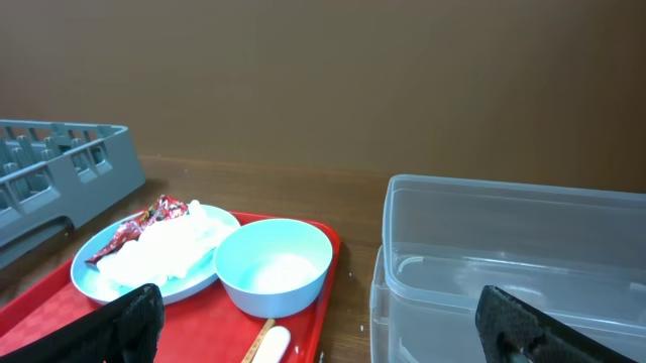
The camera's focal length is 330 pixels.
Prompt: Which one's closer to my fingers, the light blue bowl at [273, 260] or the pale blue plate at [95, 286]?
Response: the light blue bowl

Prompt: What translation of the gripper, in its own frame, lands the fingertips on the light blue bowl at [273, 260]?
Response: 2.2 inches left, 6.8 inches down, 9.4 inches forward

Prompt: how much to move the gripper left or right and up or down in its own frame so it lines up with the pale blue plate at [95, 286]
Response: 9.4 inches left, 6.8 inches down

